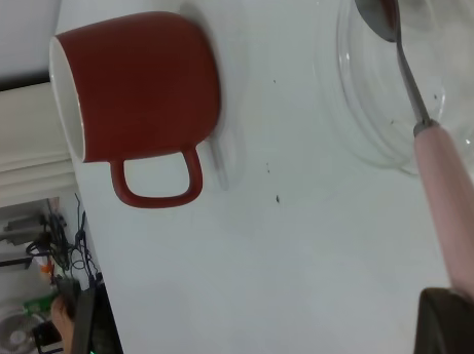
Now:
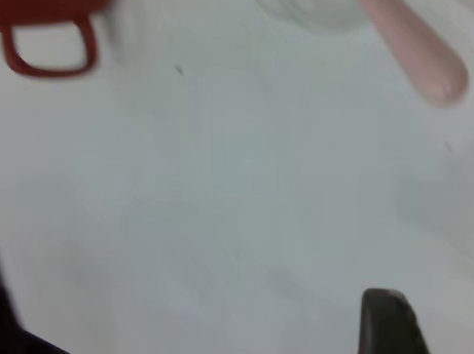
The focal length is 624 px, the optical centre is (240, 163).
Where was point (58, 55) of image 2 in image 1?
[172, 177]
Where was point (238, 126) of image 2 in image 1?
[336, 262]
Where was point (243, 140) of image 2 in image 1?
[342, 277]
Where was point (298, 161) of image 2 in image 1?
[401, 307]
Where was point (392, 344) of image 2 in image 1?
on the gripper
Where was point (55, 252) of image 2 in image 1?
out of view
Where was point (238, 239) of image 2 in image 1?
out of view
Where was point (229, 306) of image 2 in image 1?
out of view
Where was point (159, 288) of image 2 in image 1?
out of view
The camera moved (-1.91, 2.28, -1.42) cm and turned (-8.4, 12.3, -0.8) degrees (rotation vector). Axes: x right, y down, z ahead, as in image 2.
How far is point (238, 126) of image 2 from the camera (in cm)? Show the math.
Same point in image 1: (336, 262)
Lens distortion: small
With the camera's turn undone = (336, 262) rotated by (8.4, -12.3, 0.8) degrees = (200, 169)
Parallax in y = 169 − 126 = 43 px
Pixels from centre = 169 − 163 = 6 px
Depth = (focal length × move down − pixels from centre × move ahead) / parallax = (624 × 2.28 − 6 × (-1.42)) / 43 = (1422.72 − (-8.52)) / 43 = 1431.24 / 43 = 33.3 cm
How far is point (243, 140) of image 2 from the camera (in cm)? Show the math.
Same point in image 1: (342, 277)
Lens distortion: small
With the camera's turn undone = (342, 277) rotated by (8.4, -12.3, 0.8) degrees = (205, 184)
Parallax in y = 184 − 140 = 44 px
Pixels from centre = 184 − 163 = 21 px
Depth = (focal length × move down − pixels from centre × move ahead) / parallax = (624 × 2.28 − 21 × (-1.42)) / 44 = (1422.72 − (-29.82)) / 44 = 1452.54 / 44 = 33.0 cm
